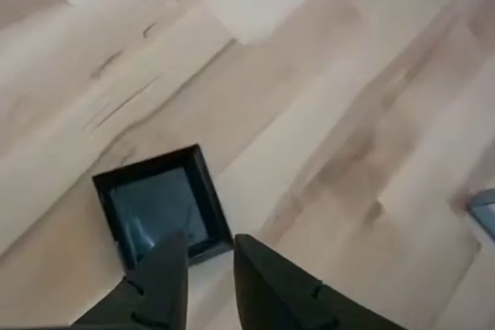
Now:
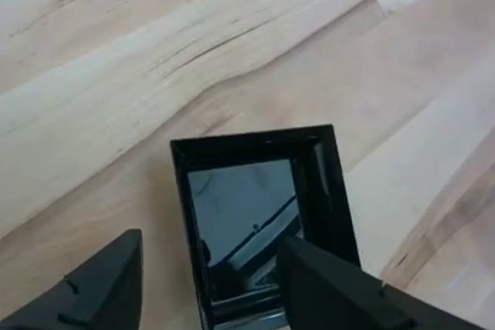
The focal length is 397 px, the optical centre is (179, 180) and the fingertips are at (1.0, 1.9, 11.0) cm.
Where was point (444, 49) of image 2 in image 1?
[297, 62]
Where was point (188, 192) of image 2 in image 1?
[112, 205]
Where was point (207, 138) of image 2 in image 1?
[115, 170]
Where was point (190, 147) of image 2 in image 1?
[105, 178]
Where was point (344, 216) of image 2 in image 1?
[216, 202]
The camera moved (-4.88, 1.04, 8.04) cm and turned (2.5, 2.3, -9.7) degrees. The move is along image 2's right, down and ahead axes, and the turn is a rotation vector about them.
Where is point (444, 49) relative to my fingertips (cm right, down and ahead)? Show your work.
Same point in image 1: (297, 62)
Lens distortion: small
Without the rotation = (297, 62) rotated by (-2.5, -2.3, 9.7) degrees = (295, 101)
Shift in x = 295 - 444 = -149 px
Pixels from centre = 295 - 179 = 116 px
Depth = (focal length · move right - pixels from centre · move ahead) / shift = (397 · (-4.88) - 116 · 8.04) / (-149) = (-1937.36 - 932.64) / (-149) = -2870 / (-149) = 19.3 cm
Right of the camera ≈ 13.0 cm
Down from the camera ≈ -6.5 cm
From the fingertips = (right, down, depth) - fingertips = (13.0, -6.5, 19.3) - (1.0, 1.9, 11.0) = (12.0, -8.4, 8.3) cm
Between the fingers? no
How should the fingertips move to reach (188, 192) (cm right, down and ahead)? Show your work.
Same point in image 1: (112, 205)
Lens distortion: small
Without the rotation = (112, 205) rotated by (-2.5, -2.3, 9.7) degrees = (91, 209)
Shift in x = 91 - 188 = -97 px
Pixels from centre = 91 - 179 = -88 px
Depth = (focal length · move right - pixels from centre · move ahead) / shift = (397 · (-4.88) - (-88) · 8.04) / (-97) = (-1937.36 - (-707.52)) / (-97) = -1229.84 / (-97) = 12.7 cm
Right of the camera = (x - centre x) · depth / focal length = (188 - 179) · 12.7 / 397 = 0.3 cm
Down from the camera = (y - centre y) · depth / focal length = (192 - 180) · 12.7 / 397 = 0.4 cm
From the fingertips = (right, down, depth) - fingertips = (0.3, 0.4, 12.7) - (1.0, 1.9, 11.0) = (-0.7, -1.5, 1.7) cm
Between the fingers? no
